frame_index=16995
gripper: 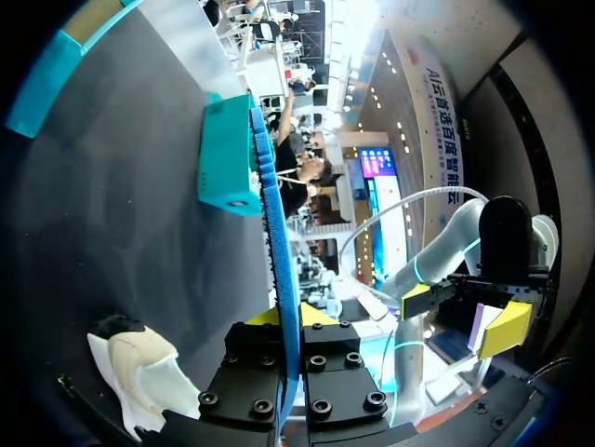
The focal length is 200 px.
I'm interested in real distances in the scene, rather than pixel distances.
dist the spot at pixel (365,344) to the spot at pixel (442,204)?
Looks like 483 cm.
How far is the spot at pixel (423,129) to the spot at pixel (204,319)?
It comes to 601 cm.
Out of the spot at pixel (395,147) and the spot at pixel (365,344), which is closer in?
The spot at pixel (365,344) is nearer the lens.
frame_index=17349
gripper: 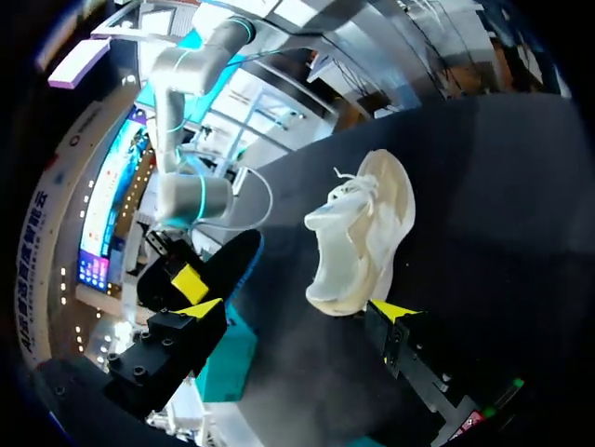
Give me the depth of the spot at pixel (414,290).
Roughly 25 cm from the viewpoint.
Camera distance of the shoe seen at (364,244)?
Approximately 25 cm.
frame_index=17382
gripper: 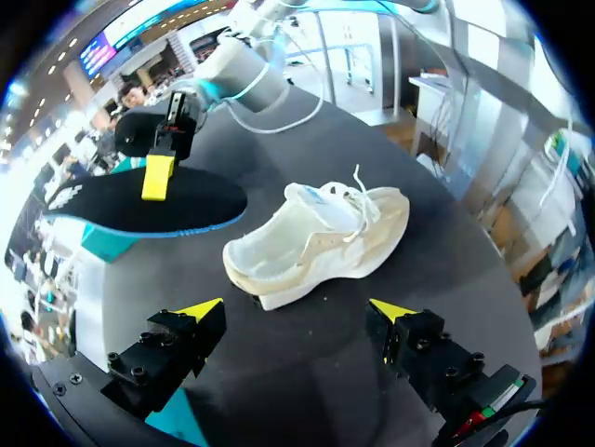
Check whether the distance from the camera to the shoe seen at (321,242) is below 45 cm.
Yes
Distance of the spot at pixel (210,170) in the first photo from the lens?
That's 44 cm.
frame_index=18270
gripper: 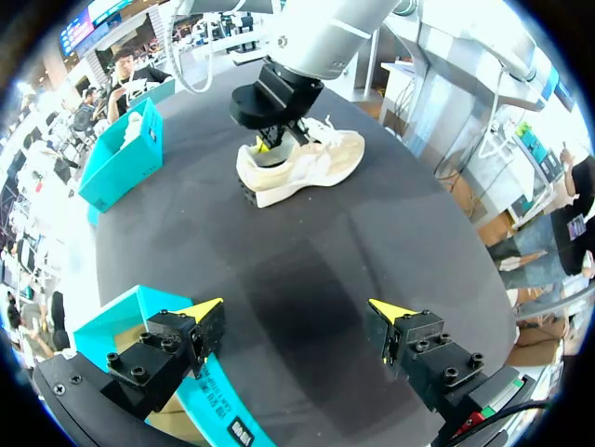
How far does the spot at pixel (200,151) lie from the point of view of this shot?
49 cm from the camera.
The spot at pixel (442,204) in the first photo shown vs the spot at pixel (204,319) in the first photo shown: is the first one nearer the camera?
No
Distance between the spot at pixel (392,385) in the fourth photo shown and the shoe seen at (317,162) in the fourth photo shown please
They're about 44 cm apart.
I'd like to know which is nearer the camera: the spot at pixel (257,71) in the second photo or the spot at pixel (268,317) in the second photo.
The spot at pixel (268,317) in the second photo is nearer.
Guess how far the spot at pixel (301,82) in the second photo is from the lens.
Its depth is about 166 cm.
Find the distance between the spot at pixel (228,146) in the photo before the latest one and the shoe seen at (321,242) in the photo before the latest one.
My estimate is 51 cm.
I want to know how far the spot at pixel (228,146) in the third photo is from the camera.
That's 56 cm.
